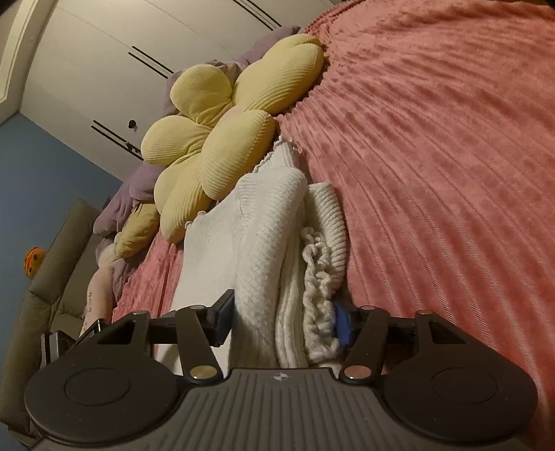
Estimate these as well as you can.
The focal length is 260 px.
[request] which one is more distant the yellow flower cushion near (221, 137) or the pink-covered bed near (453, 144)
A: the yellow flower cushion
B: the pink-covered bed
[reply] A: the yellow flower cushion
[request] What's the camera's distance to the spot at pixel (97, 181)?
A: 654.2 centimetres
B: 1156.6 centimetres
C: 370.1 centimetres
D: 209.3 centimetres
[reply] D: 209.3 centimetres
[request] At what distance from the camera does the spot at pixel (360, 101) appear?
A: 200.8 centimetres
B: 45.4 centimetres
C: 21.6 centimetres
D: 95.5 centimetres
[reply] C: 21.6 centimetres
[request] How far away does the spot at pixel (472, 186) sit from the point where this was shot?
A: 6.7 centimetres
B: 4.4 centimetres
C: 10.2 centimetres
D: 15.7 centimetres
[reply] C: 10.2 centimetres
[request] farther from camera: the spot at pixel (446, 334) or the spot at pixel (419, 121)?
A: the spot at pixel (446, 334)
B: the spot at pixel (419, 121)
[reply] B: the spot at pixel (419, 121)
[request] From the camera, how far is the spot at pixel (109, 424)?
A: 3.2 centimetres
B: 1.8 centimetres
[reply] A: 3.2 centimetres
